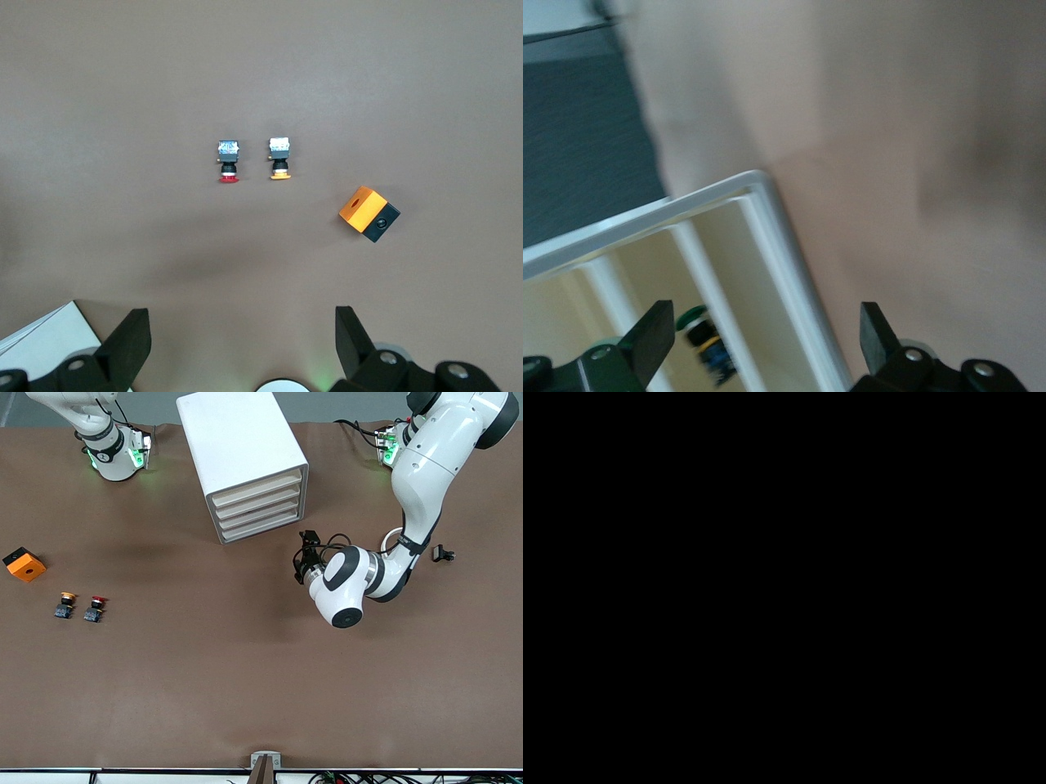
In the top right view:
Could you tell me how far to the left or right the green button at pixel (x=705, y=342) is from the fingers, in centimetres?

left: 6.4 cm

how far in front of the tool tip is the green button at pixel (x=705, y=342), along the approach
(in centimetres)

11.6 cm

